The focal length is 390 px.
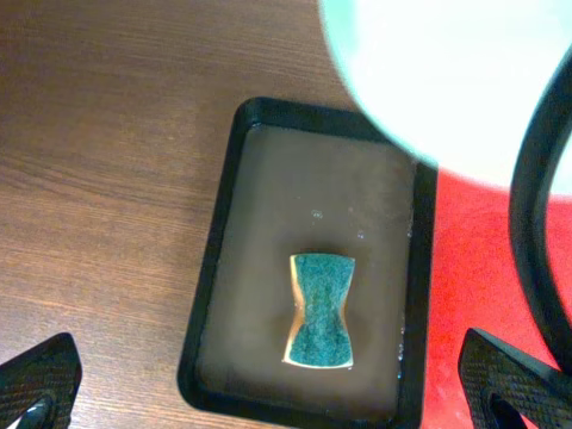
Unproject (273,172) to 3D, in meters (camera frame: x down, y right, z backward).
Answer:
(-0.042, -0.013, -0.383)

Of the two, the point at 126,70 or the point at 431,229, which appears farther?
the point at 126,70

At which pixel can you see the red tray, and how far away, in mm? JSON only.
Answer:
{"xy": [476, 274], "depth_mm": 362}

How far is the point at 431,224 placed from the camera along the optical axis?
340 mm

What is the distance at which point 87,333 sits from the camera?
1.105 ft

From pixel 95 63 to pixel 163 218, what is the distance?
0.650ft

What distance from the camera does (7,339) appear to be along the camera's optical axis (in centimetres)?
33.3

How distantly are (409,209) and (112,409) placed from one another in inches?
12.61

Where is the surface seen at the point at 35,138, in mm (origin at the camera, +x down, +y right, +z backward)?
(-78, -259, -388)

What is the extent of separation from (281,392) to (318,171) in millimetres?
206

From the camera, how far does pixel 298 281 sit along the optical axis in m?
0.33

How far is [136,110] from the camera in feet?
1.31

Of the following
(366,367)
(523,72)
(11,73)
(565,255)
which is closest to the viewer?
(523,72)

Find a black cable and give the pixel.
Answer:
[529, 215]

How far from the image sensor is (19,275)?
349 millimetres

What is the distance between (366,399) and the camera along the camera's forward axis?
0.33m

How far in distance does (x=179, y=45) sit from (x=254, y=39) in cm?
8.4

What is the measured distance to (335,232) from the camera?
367 millimetres

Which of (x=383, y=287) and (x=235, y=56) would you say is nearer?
(x=383, y=287)

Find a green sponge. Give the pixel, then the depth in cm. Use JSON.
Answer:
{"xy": [321, 311], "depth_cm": 31.5}

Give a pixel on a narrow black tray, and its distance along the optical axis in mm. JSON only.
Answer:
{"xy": [212, 249], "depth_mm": 344}
